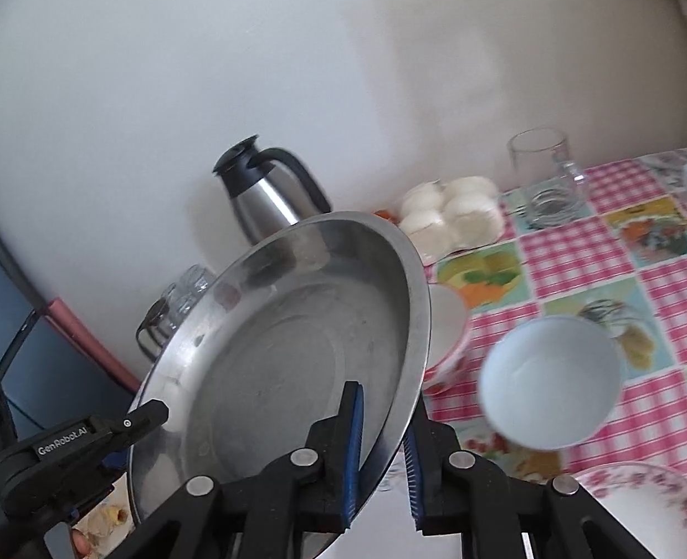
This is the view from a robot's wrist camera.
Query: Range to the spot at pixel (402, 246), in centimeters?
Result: 15.1cm
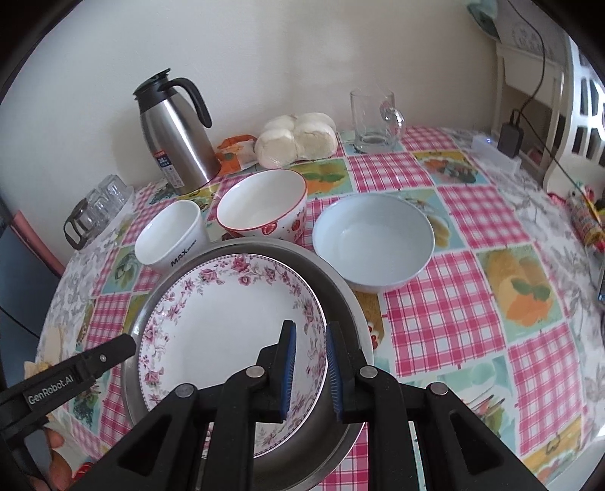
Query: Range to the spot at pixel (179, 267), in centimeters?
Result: 21.9cm
